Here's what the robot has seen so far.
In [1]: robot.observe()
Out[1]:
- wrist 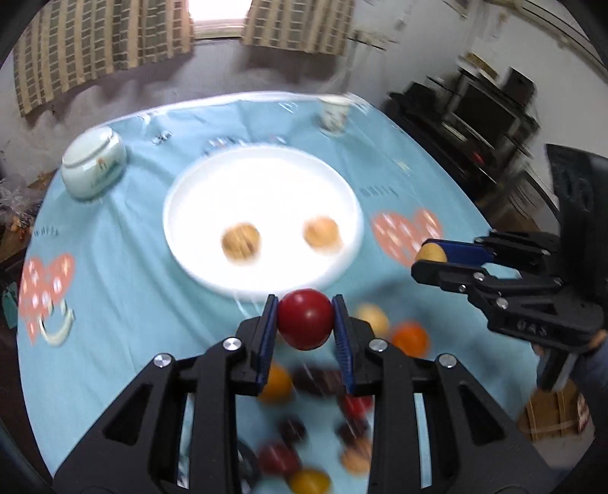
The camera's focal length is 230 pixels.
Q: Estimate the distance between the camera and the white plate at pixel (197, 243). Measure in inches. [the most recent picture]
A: 10.4
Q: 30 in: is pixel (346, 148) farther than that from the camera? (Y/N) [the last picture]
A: N
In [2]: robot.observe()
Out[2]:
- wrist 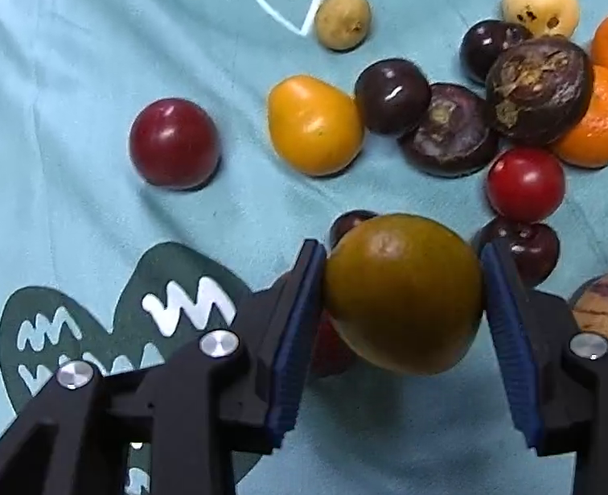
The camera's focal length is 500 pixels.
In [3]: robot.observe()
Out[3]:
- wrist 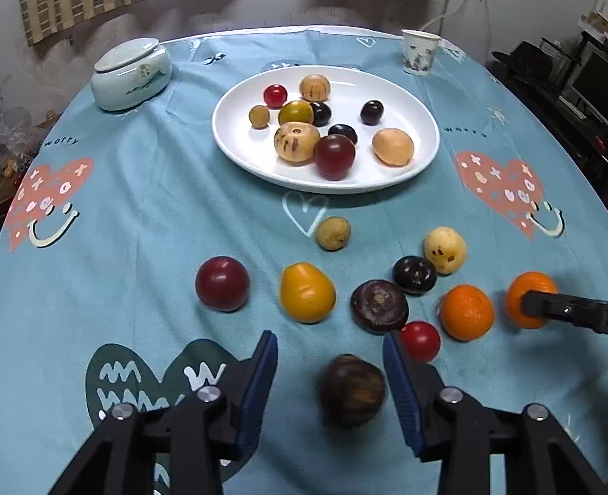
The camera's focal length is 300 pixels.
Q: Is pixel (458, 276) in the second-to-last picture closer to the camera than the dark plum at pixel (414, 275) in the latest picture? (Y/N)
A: Y
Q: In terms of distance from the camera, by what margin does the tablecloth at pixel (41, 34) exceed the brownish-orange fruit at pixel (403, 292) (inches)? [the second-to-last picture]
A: 5.6
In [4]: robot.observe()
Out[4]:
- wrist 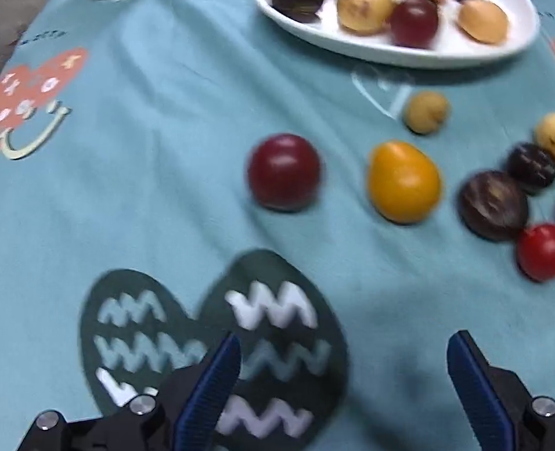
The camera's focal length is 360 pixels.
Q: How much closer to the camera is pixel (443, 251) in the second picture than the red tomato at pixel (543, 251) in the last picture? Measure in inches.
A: 1.3
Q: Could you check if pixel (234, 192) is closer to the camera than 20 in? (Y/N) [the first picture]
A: Y
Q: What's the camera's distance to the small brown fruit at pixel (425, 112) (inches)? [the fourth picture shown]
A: 7.4
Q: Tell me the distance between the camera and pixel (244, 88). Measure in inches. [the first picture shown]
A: 35.0
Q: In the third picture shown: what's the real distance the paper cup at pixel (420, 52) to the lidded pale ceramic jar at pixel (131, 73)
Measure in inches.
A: 18.3
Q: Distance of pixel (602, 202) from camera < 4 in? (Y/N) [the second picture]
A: N
